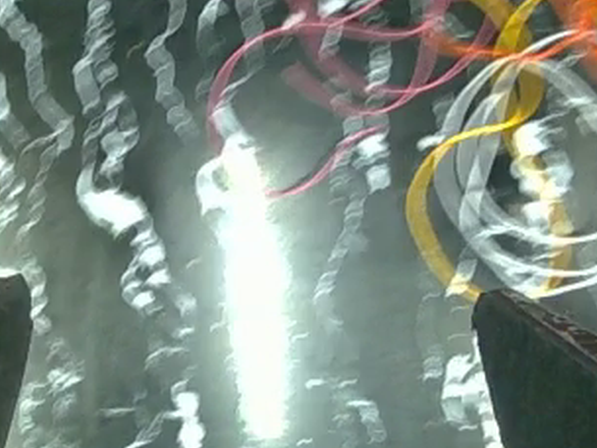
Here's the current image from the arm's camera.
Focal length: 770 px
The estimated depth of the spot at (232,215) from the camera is 36 cm.
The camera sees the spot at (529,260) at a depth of 41 cm.
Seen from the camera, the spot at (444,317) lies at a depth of 40 cm.
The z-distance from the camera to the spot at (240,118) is 36 cm.
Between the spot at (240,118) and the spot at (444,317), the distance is 15 cm.
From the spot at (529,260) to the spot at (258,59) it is 18 cm.
